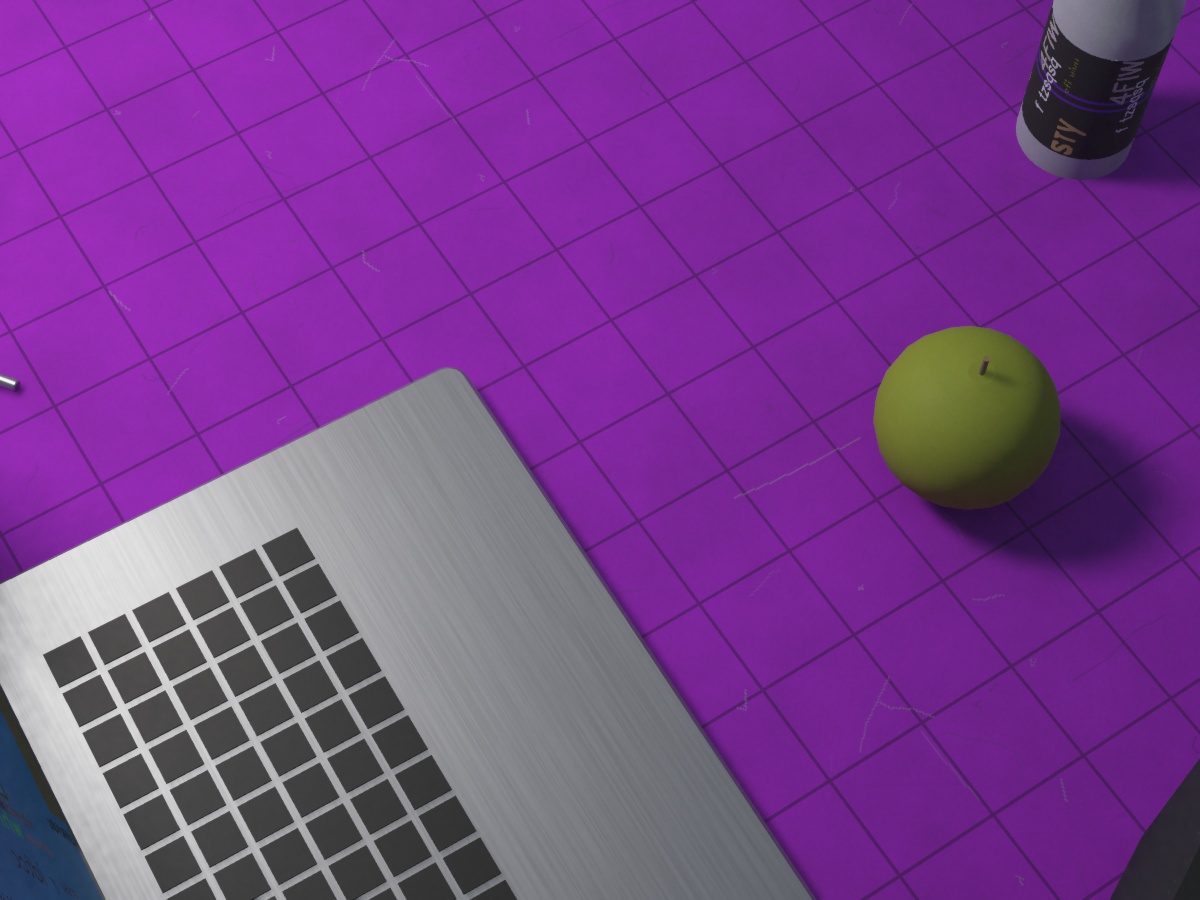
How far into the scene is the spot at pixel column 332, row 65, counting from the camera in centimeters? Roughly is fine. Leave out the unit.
96
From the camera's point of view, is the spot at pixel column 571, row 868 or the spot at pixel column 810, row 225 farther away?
spot at pixel column 810, row 225
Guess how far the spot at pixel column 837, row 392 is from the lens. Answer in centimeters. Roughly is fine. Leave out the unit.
87
